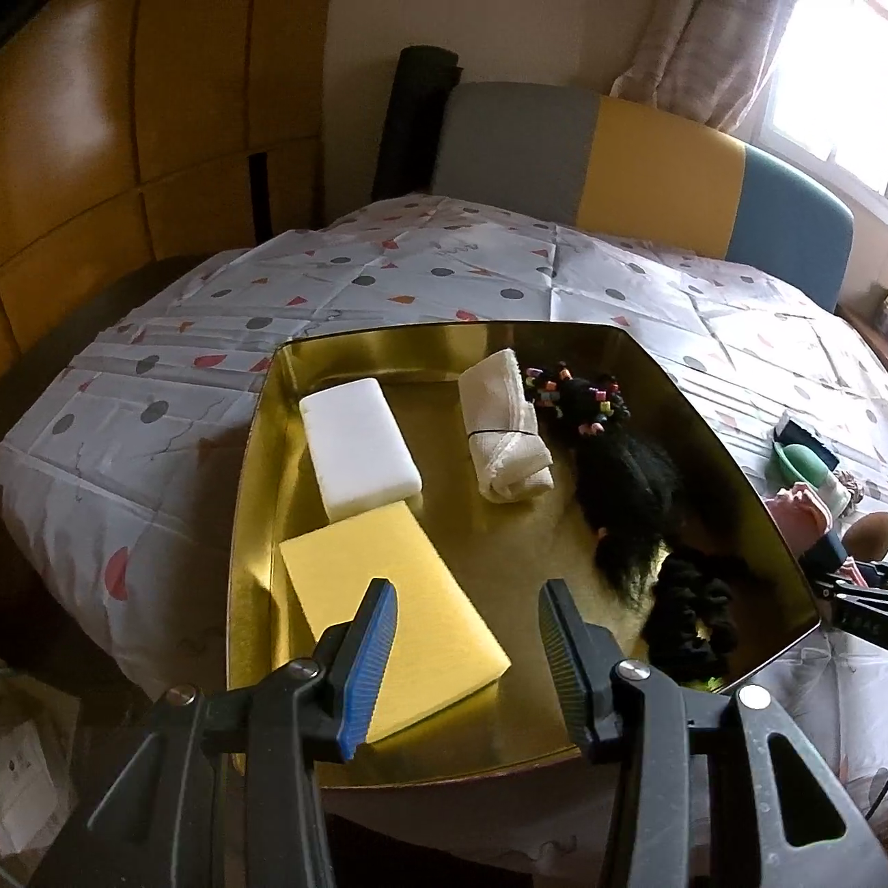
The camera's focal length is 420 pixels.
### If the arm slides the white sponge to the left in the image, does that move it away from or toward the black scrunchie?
away from

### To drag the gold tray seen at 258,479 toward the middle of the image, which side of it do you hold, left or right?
right

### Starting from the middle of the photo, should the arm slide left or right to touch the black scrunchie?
right

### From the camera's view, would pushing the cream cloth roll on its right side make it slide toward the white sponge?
yes

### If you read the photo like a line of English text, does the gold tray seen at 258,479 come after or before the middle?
before

